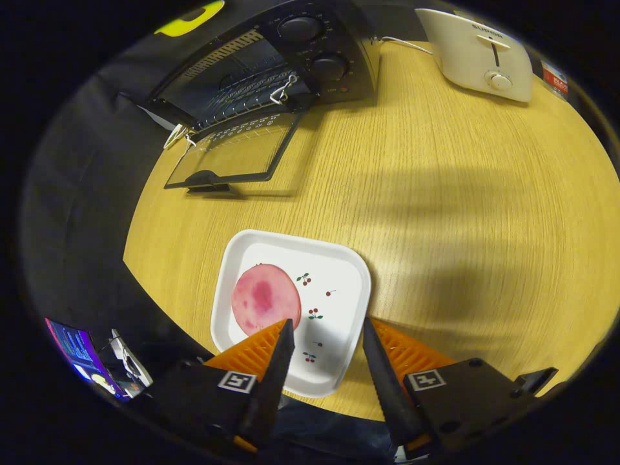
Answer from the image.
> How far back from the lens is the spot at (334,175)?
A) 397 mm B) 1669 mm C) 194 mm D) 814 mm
C
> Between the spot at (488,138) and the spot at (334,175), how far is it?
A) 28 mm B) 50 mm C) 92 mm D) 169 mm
D
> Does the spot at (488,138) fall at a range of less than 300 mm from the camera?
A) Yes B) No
A
